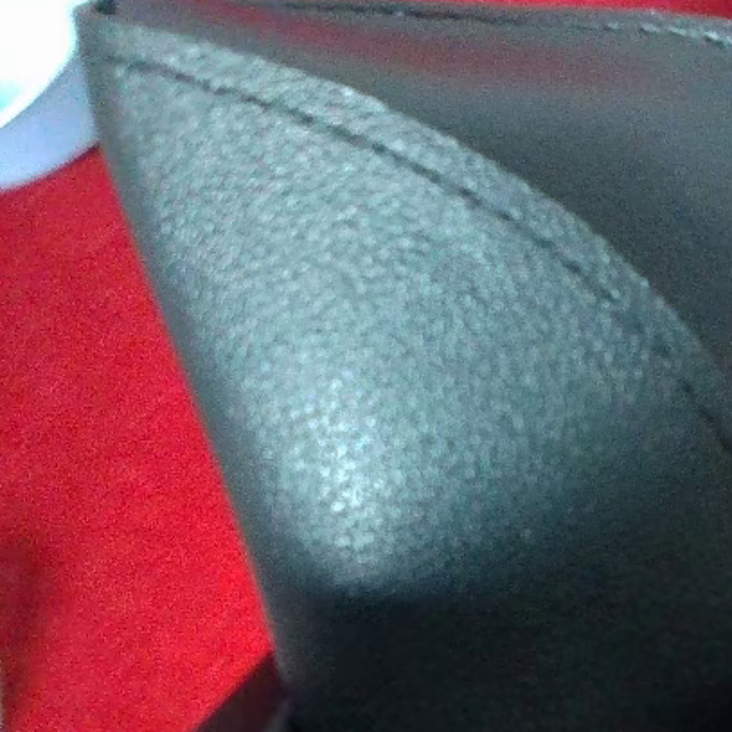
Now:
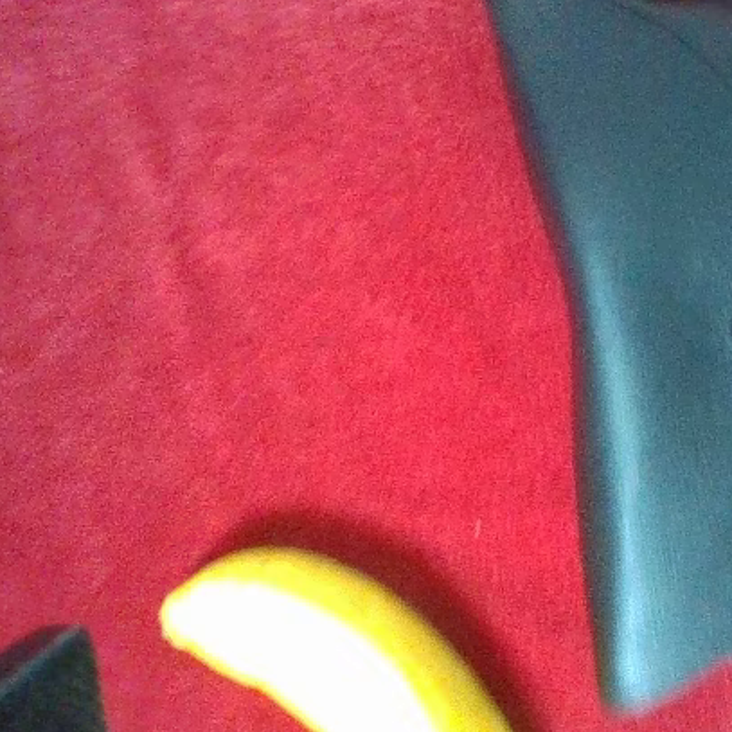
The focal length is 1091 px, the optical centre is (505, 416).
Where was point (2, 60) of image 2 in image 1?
out of view
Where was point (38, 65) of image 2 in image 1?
out of view
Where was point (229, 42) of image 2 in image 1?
out of view
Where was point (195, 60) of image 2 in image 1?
out of view
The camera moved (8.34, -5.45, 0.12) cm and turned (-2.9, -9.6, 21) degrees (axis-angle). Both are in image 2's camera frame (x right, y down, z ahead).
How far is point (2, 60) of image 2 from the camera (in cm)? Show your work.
Match in image 1: out of view, so can't triangulate
Estimated depth ≈ 31.2 cm
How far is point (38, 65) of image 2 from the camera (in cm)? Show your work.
Match in image 1: out of view, so can't triangulate
Estimated depth ≈ 30.9 cm
